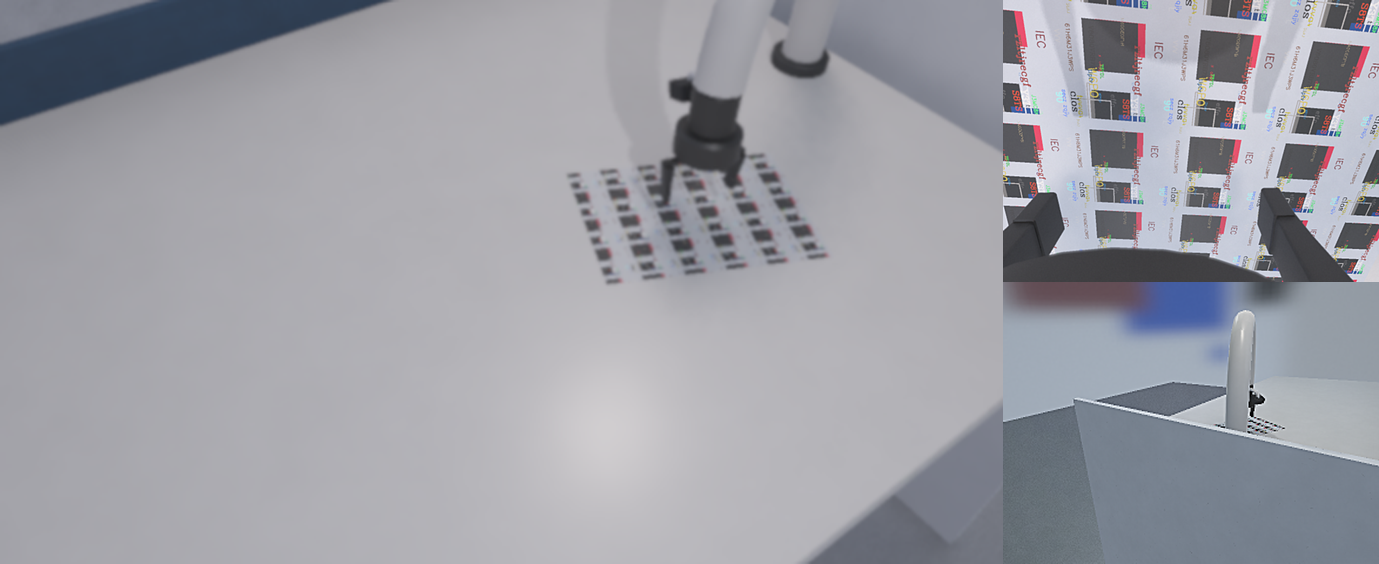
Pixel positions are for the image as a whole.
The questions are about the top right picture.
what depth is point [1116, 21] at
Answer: approx. 11.9 cm
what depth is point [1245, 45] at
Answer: approx. 12.5 cm
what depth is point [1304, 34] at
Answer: approx. 12.4 cm
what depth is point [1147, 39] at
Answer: approx. 12.3 cm
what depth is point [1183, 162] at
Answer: approx. 15.1 cm
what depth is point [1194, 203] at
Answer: approx. 16.3 cm
